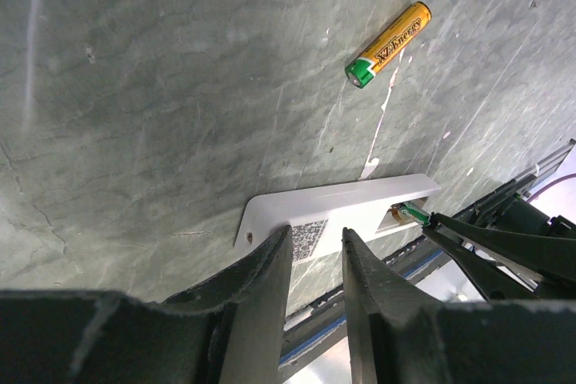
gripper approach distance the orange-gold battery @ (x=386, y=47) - 5.4 cm
